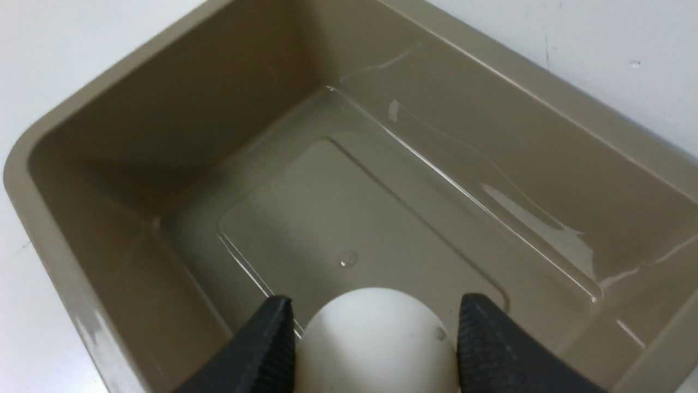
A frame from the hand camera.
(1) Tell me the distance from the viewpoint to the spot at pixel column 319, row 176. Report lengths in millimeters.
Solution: Approx. 357 mm.
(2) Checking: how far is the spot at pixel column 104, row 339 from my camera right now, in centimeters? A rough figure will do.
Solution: Approx. 22 cm.
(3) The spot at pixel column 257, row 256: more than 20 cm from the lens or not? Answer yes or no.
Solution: Yes.
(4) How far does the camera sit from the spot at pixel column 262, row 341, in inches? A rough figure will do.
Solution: Approx. 4 in.
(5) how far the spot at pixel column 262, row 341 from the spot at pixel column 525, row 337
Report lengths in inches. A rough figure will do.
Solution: Approx. 2 in.
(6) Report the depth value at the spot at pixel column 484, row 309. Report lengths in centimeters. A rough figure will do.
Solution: Approx. 11 cm.
